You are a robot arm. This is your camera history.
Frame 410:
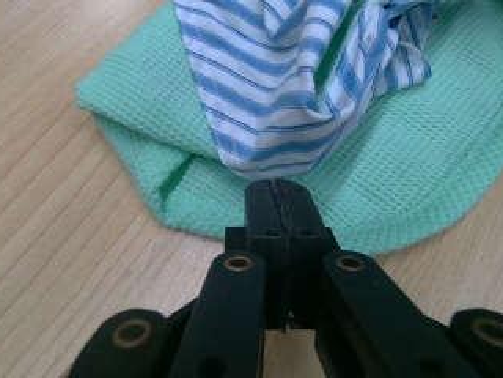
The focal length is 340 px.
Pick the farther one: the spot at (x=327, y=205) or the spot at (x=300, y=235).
the spot at (x=327, y=205)

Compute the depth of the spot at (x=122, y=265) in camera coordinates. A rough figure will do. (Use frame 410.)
5 inches

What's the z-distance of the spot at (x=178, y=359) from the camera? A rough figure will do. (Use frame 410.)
2 inches

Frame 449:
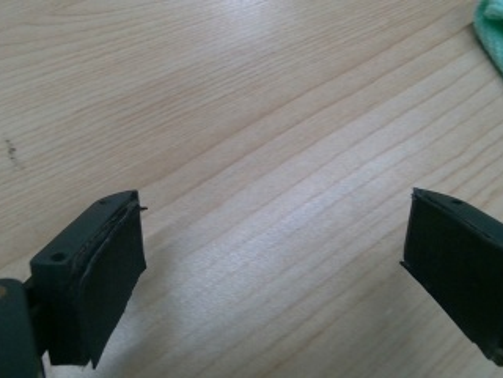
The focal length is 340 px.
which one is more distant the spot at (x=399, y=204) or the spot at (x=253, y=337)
the spot at (x=399, y=204)

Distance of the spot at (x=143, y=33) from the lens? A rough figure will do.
6 inches

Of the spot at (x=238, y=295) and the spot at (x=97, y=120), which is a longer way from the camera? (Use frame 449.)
the spot at (x=97, y=120)

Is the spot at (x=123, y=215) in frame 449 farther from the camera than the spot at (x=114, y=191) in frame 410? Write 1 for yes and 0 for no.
0

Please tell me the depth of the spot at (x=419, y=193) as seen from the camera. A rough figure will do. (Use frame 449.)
4 inches

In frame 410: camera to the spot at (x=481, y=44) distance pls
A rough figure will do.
6 inches

